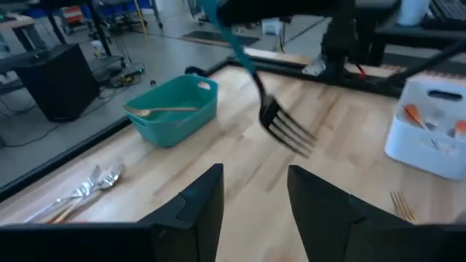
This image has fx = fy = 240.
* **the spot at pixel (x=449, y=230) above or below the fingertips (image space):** Below
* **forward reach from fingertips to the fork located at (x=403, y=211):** 19.7cm
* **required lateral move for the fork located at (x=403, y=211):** Right
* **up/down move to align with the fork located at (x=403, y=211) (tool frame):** Down 17.6cm
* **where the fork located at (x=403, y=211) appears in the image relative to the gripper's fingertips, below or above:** Below
